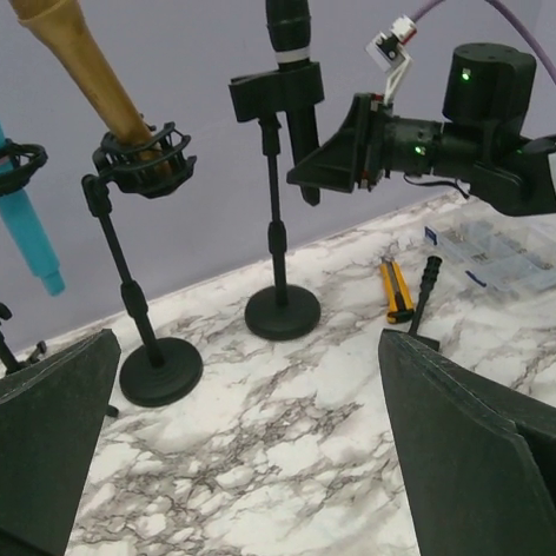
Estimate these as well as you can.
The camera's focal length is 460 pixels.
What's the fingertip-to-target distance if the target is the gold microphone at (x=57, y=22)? 33.8 cm
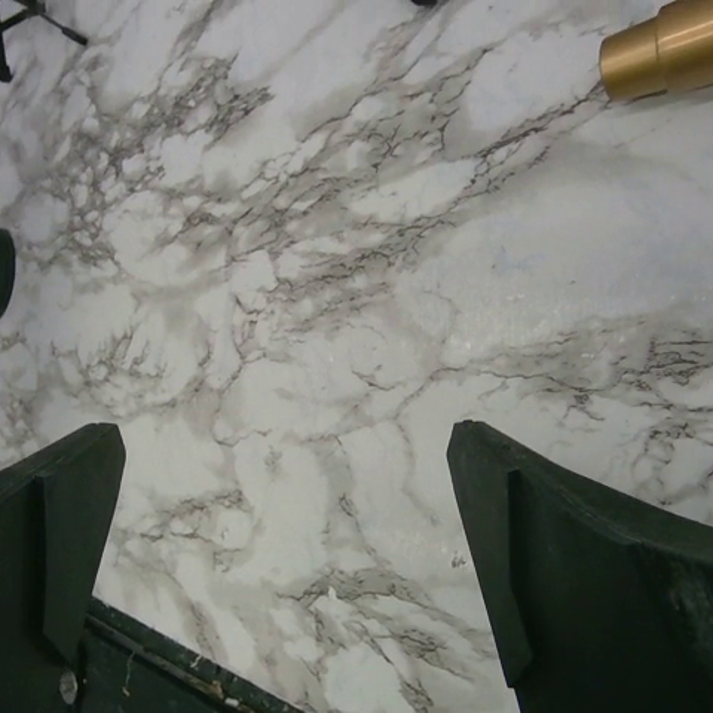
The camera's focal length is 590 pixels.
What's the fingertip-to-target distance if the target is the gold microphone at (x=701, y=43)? 19.6 cm
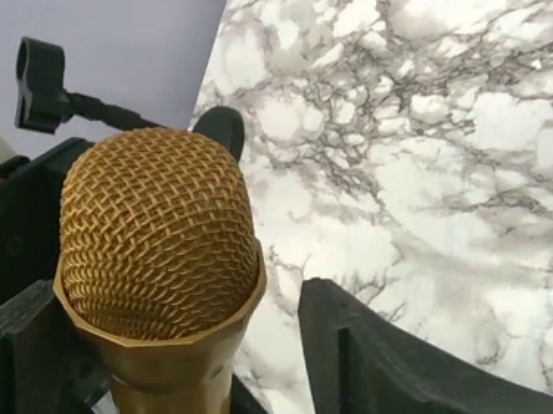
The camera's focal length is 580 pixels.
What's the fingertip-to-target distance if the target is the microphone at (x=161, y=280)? 3.4 cm
